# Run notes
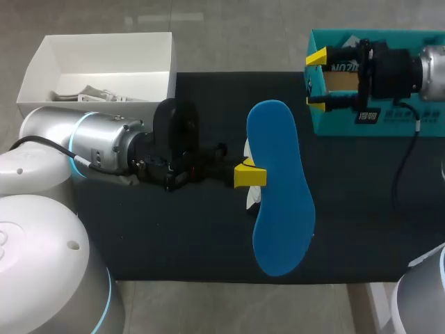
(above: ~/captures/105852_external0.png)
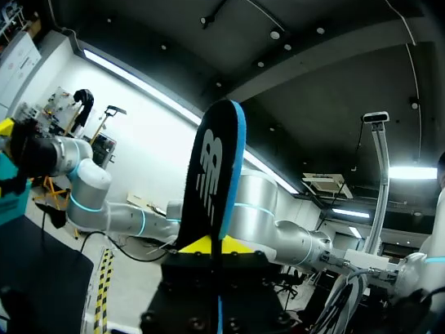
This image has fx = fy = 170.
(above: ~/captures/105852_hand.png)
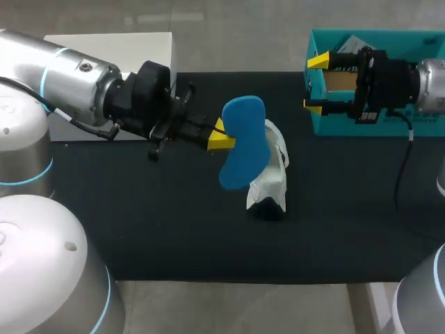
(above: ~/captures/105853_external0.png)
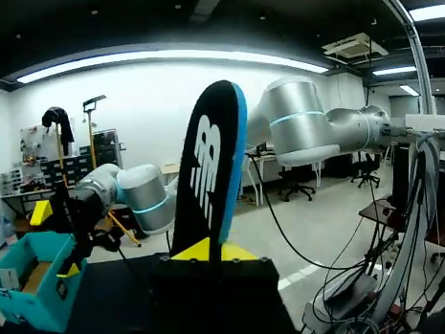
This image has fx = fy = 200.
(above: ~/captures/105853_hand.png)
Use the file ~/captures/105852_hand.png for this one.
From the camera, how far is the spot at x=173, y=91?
Roughly 2.81 m from the viewpoint.
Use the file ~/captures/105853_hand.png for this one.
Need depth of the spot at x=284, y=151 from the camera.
It's roughly 0.38 m from the lens.
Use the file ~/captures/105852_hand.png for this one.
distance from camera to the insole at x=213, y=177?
I'd estimate 0.13 m.
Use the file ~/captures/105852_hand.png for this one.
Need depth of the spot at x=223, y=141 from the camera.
Approximately 0.12 m.
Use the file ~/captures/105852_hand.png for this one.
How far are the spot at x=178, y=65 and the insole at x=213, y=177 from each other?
approx 3.40 m
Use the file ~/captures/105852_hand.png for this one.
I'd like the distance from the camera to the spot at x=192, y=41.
The spot at x=192, y=41 sits about 2.24 m away.
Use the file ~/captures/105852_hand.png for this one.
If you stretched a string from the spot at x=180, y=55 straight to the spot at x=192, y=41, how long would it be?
Straight line: 0.47 m.
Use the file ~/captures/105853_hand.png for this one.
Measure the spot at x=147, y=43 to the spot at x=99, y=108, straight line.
Best guess: 1.23 m.
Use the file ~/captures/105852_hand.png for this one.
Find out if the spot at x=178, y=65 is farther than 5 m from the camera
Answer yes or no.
No
